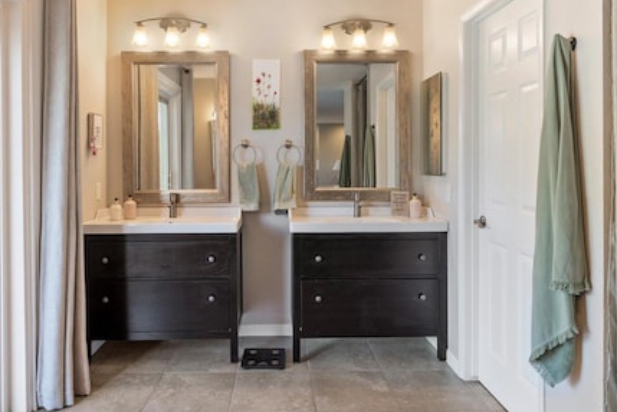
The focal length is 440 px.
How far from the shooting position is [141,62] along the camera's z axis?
3034 millimetres

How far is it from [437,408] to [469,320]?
55cm

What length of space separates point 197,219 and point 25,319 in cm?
125

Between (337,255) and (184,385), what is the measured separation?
116 cm

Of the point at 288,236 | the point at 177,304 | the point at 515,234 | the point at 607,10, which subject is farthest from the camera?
the point at 288,236

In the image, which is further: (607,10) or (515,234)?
(515,234)

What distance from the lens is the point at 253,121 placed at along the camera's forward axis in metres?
3.13

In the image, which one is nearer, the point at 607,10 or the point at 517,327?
the point at 607,10

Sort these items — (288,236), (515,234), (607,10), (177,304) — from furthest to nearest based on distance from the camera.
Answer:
1. (288,236)
2. (177,304)
3. (515,234)
4. (607,10)

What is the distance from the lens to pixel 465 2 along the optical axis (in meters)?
2.48

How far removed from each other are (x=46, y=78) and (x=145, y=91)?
97cm

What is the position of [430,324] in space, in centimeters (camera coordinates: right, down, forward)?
(76, 74, 288)

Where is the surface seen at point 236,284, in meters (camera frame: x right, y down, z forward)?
(-0.45, 0.48, 2.77)

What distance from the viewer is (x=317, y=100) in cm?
314

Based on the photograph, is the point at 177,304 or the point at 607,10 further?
the point at 177,304

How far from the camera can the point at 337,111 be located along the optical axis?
315cm

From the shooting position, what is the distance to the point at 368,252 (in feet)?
9.23

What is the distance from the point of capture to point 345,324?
2835 mm

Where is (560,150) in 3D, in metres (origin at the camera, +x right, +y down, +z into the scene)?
(0.89, -0.20, 1.60)

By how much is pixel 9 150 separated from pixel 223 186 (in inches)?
54.6

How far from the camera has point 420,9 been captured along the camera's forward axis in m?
3.17

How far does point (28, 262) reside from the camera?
2.13m

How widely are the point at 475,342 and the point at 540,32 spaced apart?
175 cm
